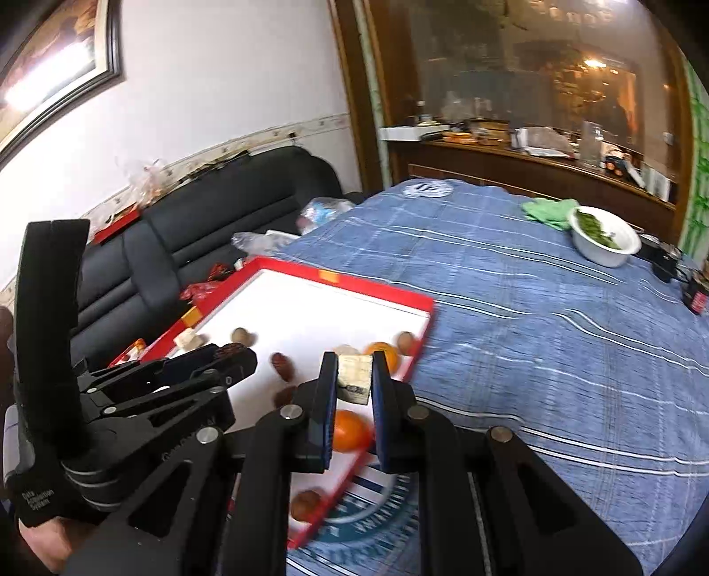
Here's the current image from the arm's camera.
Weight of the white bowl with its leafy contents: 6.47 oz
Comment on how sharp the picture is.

The picture is fairly clear overall, though fine details look a bit soft and smeared.

Less than 3 centimetres between the lens and the point at (428, 444)? Answer yes or no.

no

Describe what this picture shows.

A black gripper holds a small pale block above a red-rimmed white tray of fruit and other small items, on a bed or similar surface covered in blue striped fabric, with a black padded sofa and a wood-framed window or glass panel behind.

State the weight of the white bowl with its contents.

The white bowl with its contents weighs 6.47 oz.

distance camera the point at (285, 445)
[cm]

about 6.3 centimetres

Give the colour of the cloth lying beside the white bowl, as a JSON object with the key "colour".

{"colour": "green"}

Work out how far the point at (513, 383) is from the camera's viewpoint. [cm]

about 19.2 centimetres

